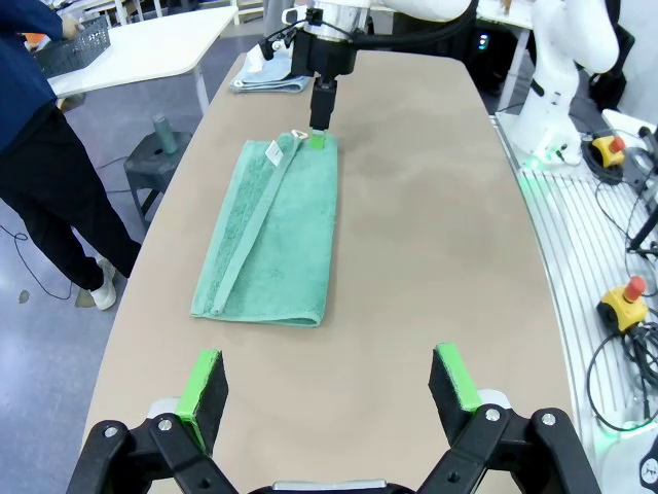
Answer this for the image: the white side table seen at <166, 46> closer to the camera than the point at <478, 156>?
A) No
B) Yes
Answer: A
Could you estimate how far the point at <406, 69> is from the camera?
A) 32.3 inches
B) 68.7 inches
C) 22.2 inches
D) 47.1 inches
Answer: A
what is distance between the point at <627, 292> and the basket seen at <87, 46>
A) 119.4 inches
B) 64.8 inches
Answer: B
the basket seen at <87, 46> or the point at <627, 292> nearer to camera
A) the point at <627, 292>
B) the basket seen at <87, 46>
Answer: A
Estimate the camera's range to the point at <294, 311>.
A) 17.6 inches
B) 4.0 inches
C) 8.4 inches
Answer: A
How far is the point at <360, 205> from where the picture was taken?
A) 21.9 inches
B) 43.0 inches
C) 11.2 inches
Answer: A
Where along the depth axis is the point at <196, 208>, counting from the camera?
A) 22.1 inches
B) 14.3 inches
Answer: A
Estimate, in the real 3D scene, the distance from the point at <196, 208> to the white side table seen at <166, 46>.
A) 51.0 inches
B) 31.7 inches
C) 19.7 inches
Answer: B
